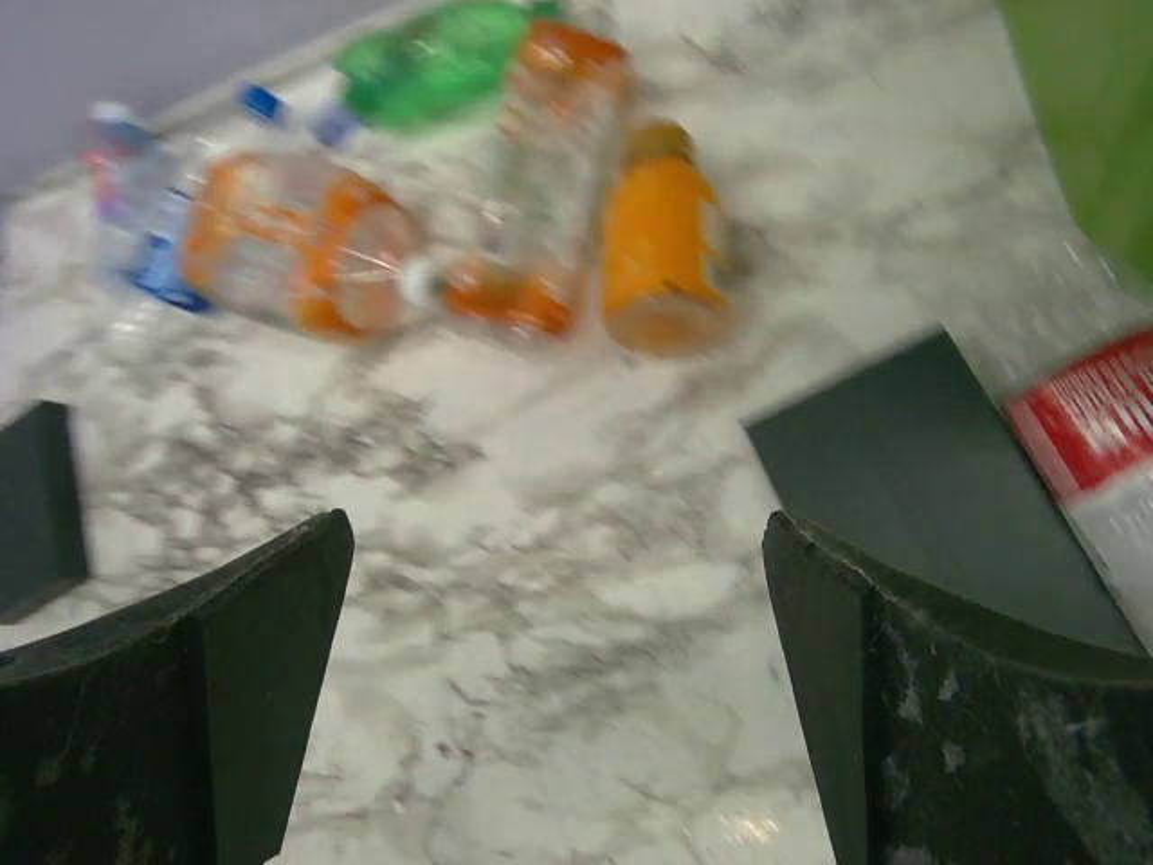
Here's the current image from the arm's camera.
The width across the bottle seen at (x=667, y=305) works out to 6.0 cm.
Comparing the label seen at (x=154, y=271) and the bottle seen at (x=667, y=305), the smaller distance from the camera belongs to the bottle.
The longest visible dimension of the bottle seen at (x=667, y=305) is 13.1 cm.
